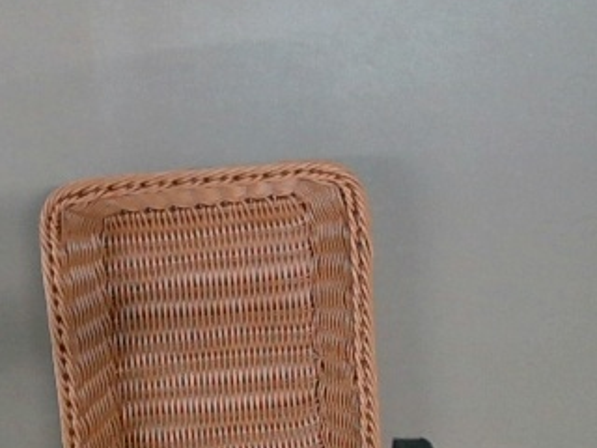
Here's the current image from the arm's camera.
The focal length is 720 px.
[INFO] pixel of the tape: No tape visible
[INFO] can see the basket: 1
